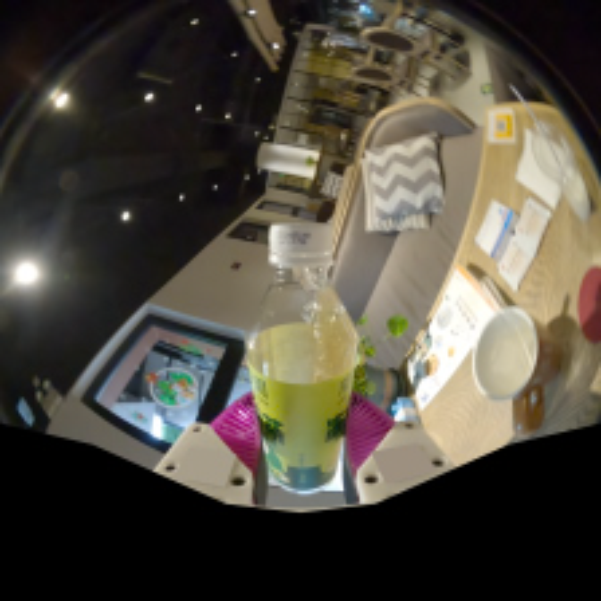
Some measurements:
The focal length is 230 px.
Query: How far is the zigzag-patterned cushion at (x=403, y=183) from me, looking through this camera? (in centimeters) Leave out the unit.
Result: 89.5
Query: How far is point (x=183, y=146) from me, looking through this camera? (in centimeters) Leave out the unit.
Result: 248.4
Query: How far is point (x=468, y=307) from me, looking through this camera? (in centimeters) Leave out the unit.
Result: 30.3
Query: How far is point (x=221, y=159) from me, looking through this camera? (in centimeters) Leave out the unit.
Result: 361.3
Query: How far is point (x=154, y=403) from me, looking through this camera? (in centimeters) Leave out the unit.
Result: 123.8
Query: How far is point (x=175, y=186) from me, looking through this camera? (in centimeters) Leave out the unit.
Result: 269.6
